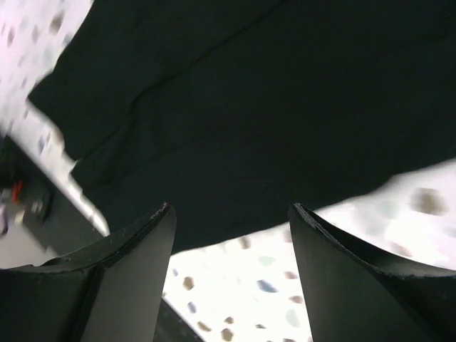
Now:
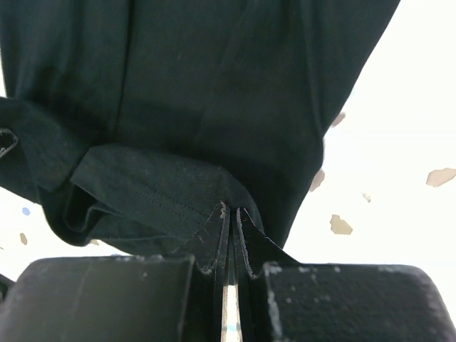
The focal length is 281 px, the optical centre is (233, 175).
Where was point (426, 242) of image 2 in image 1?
out of view
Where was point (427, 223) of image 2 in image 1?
out of view
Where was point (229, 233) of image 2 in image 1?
on the gripper
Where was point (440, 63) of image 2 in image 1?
out of view
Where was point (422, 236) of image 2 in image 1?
out of view
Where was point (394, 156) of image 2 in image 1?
out of view
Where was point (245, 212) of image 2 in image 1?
on the gripper
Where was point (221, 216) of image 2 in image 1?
on the gripper
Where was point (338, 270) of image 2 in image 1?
on the gripper
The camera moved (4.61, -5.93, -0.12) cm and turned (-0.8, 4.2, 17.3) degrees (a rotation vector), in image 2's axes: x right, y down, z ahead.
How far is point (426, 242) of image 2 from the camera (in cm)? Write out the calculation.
Same point in image 1: out of view, so can't triangulate
Depth by eye ≈ 18.4 cm
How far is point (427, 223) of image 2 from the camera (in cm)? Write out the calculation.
Same point in image 1: out of view, so can't triangulate
Depth by eye ≈ 18.0 cm
